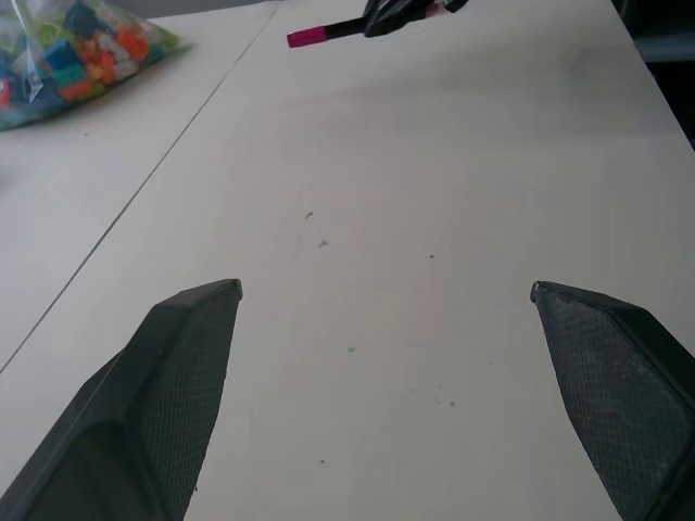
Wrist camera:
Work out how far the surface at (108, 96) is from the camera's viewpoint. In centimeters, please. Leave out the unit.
45.8
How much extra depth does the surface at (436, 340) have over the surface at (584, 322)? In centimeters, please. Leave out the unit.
11.8
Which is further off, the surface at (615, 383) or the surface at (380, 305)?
surface at (380, 305)
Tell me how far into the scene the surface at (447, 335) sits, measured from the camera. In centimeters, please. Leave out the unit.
20.0
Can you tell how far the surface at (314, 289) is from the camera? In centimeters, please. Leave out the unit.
23.3
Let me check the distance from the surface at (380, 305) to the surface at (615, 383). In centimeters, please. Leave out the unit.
14.9
